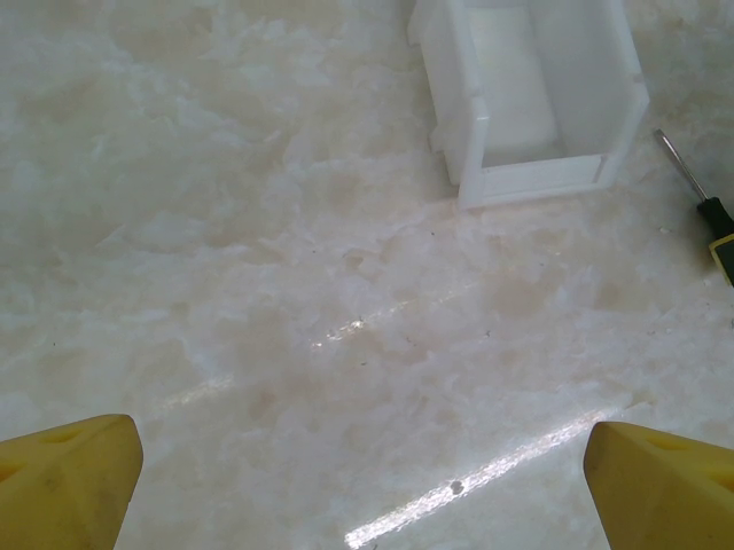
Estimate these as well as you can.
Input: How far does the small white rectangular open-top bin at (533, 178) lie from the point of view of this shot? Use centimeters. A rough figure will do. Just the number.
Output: 31
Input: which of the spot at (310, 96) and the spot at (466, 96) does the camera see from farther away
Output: spot at (310, 96)
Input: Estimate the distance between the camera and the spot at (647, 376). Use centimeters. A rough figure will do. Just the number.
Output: 34
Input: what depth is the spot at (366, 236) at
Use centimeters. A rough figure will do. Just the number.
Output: 33
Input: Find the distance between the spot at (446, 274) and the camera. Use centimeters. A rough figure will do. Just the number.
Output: 33
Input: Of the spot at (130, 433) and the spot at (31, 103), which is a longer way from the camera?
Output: spot at (31, 103)
